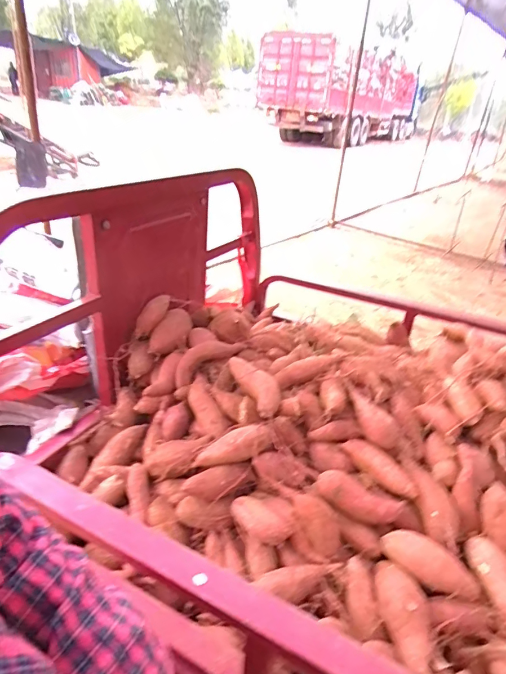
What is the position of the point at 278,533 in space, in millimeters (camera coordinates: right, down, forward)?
(37, 281, 610)

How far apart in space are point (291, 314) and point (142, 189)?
65.3 centimetres

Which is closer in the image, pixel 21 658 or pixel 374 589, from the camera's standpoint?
pixel 21 658

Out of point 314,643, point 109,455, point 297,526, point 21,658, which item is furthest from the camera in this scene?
point 109,455

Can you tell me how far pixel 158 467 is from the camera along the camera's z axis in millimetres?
763

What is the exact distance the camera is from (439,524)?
609mm

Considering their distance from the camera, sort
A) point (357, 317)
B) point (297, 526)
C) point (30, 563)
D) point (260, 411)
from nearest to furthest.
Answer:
point (30, 563) → point (297, 526) → point (260, 411) → point (357, 317)

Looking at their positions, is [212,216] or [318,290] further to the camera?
[318,290]

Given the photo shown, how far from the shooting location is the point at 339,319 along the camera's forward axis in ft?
4.25

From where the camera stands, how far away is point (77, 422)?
87.0cm

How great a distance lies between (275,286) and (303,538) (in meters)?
0.86

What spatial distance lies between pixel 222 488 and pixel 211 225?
2.194ft

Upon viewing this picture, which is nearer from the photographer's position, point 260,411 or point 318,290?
point 260,411

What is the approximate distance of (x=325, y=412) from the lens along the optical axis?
2.230 feet

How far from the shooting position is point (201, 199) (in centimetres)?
98.8

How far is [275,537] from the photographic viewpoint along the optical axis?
0.61m

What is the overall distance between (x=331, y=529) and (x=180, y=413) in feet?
1.19

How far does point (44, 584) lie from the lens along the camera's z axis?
1.030 feet

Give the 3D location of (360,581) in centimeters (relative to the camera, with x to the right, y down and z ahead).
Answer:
(14.6, 33.0, 57.7)

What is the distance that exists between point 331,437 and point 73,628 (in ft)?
1.60

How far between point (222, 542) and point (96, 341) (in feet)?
1.50

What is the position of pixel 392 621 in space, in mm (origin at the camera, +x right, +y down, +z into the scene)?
(170, 348, 522)

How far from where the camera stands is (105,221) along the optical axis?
0.76 m
